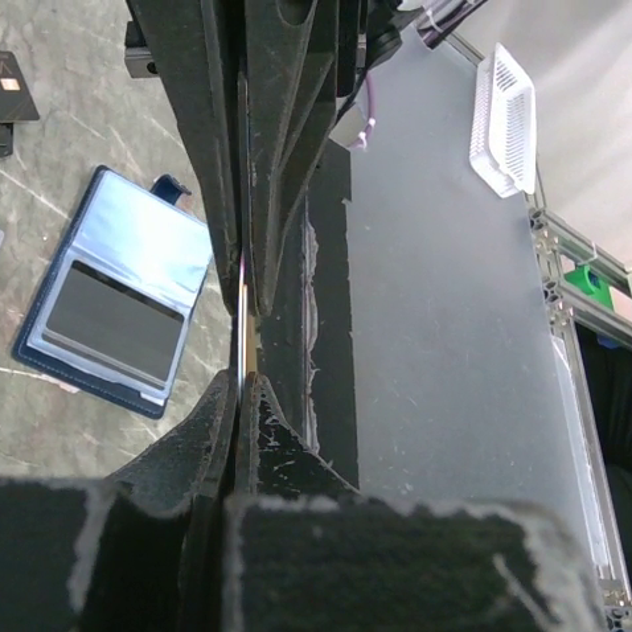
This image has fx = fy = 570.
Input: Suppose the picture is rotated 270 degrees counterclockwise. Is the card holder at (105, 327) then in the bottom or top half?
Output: Top
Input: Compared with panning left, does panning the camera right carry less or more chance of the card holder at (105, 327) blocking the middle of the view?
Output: Less
